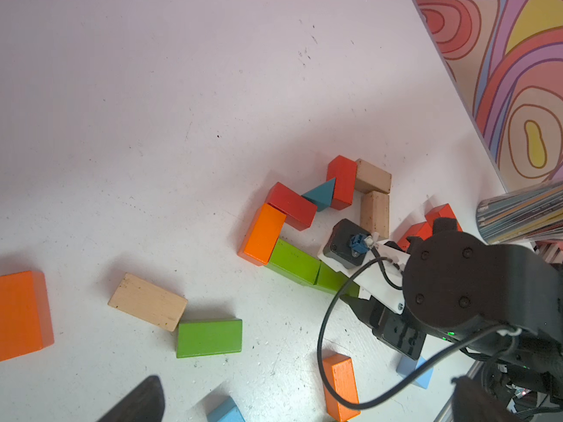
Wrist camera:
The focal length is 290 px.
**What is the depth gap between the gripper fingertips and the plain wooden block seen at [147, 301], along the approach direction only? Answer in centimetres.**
approx. 14.1 centimeters

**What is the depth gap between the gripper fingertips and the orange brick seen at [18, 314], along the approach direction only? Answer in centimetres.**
approx. 10.8 centimeters

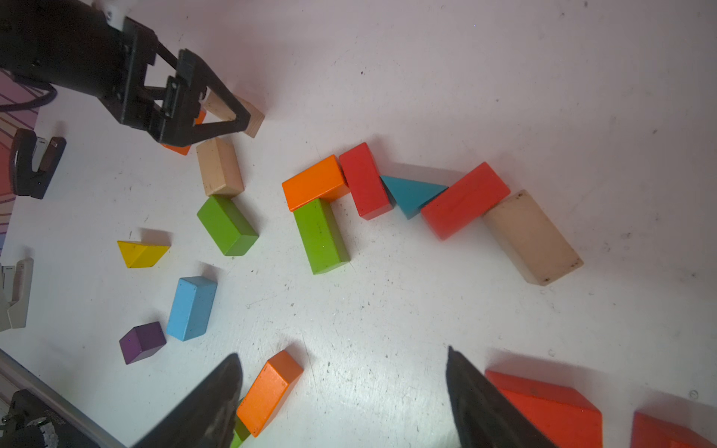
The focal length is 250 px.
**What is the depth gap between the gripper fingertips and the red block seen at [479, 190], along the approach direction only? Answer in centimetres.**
approx. 12.1 centimeters

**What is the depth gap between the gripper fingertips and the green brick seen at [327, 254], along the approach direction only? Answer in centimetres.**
approx. 12.8 centimeters

